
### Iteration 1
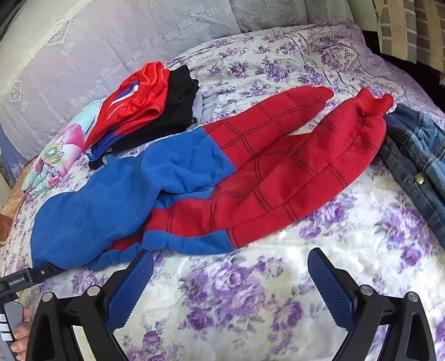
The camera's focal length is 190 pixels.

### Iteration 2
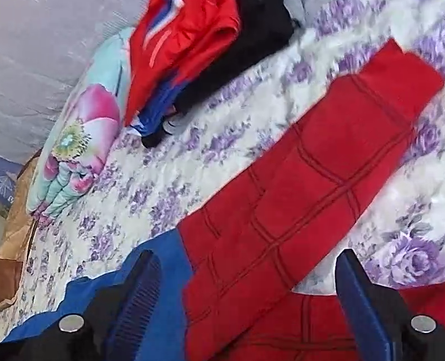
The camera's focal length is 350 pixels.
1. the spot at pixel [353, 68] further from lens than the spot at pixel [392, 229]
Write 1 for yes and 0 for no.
1
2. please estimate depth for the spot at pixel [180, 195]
36.7 cm.
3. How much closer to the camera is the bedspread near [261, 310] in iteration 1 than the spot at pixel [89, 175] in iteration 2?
52.6 cm.
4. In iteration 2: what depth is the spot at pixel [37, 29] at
81.0 cm.
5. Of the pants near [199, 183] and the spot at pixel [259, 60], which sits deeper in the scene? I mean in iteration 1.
The spot at pixel [259, 60].
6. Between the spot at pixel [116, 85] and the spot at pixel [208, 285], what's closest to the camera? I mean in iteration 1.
The spot at pixel [208, 285].
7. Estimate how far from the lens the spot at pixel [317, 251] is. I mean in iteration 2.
18.4 cm.
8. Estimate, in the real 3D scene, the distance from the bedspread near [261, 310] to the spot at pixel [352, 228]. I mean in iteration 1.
8.9 cm.
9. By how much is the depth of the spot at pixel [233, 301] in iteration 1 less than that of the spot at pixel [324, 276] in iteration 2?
7.2 cm.
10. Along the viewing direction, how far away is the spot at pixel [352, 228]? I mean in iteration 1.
11.8 cm.
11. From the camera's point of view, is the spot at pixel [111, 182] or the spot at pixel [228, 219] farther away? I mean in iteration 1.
The spot at pixel [111, 182].
